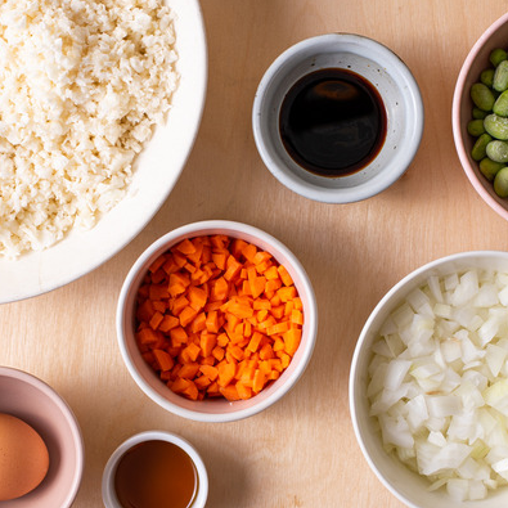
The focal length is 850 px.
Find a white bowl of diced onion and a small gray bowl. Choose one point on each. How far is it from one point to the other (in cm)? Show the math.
White bowl of diced onion: at (489, 390), depth ≈ 44.8 cm
Small gray bowl: at (377, 77), depth ≈ 45.1 cm
Gap in the image plane ≈ 17.5 cm
Depth gap = 45.1 - 44.8 = 0.3 cm
Distance = √(gap in the image plane² + depth gap²) = √(17.5² + 0.3²) = 17.5 cm
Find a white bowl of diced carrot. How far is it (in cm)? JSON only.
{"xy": [215, 322], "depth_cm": 45.2}
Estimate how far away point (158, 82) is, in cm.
42.9
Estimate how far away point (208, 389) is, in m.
0.456
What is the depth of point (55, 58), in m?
0.405
